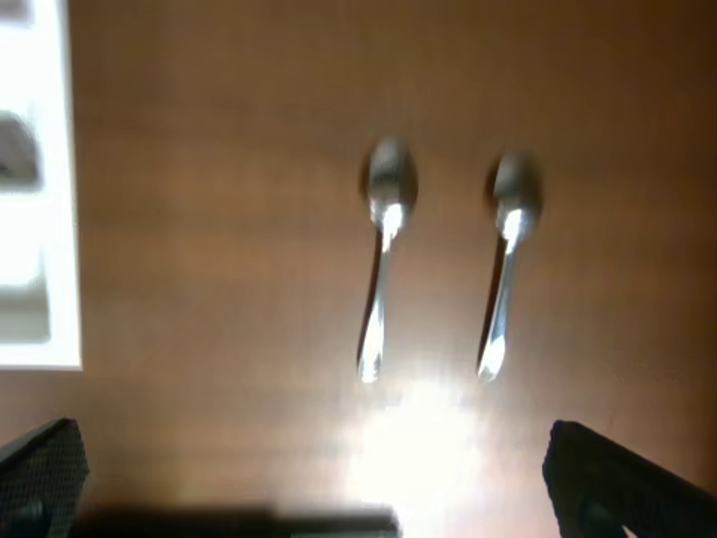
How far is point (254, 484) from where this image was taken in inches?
16.49

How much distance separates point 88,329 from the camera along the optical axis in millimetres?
363

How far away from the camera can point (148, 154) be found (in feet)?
1.141

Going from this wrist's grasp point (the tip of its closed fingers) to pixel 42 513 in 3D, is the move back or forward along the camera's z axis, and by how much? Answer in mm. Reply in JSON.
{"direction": "back", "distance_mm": 17}

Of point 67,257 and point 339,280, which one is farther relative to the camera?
point 339,280

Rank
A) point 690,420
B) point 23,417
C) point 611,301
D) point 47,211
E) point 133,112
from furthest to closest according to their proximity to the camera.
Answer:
1. point 690,420
2. point 611,301
3. point 23,417
4. point 133,112
5. point 47,211

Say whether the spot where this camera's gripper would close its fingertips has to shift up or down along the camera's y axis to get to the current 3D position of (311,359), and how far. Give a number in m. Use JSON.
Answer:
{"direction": "down", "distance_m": 0.042}

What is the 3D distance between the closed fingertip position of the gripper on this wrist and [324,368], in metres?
0.321

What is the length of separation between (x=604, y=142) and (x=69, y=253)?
423mm

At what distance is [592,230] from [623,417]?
186 mm

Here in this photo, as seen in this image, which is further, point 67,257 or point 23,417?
point 23,417

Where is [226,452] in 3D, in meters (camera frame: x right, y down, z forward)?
(-0.114, 0.158, 0.407)

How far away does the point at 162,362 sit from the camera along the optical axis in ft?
1.248

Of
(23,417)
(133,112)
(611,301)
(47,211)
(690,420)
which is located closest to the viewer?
(47,211)

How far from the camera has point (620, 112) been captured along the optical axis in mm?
422

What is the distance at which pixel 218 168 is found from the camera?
1.183ft

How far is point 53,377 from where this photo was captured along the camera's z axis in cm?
36.4

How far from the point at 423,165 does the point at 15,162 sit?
0.308 meters

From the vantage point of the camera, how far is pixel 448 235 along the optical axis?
1.347ft

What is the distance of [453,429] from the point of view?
1.470 ft

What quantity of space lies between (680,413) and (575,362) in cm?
12.9

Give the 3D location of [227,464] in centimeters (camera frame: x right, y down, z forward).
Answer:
(-11.4, 16.9, 41.0)

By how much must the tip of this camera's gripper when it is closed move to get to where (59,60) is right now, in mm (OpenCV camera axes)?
(-175, -164, 186)

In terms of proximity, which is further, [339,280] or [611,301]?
[611,301]

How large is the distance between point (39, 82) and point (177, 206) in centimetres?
12.0

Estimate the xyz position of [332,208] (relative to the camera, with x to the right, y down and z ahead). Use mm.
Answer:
(-22, -48, 386)

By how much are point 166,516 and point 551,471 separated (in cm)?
41.3
